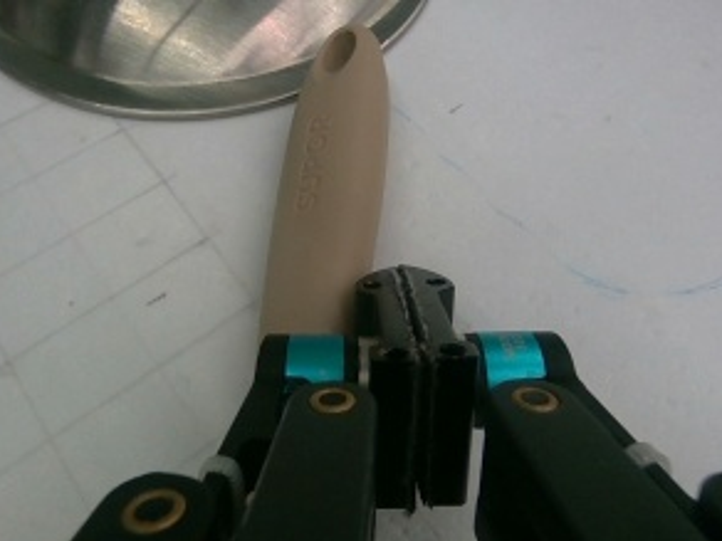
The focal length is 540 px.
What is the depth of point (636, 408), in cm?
10.8
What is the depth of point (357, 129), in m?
0.110
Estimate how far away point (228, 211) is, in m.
0.124
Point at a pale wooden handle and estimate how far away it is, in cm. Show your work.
Pixel: (330, 191)
Edges: (283, 176), (381, 191)
Span in pixels = √((381 - 283)² + (191 - 176)²) = 99 px
True span ≈ 2.1 cm
Depth = focal length × true span / span in pixels = 540 × 2.1 / 99 = 11.5 cm
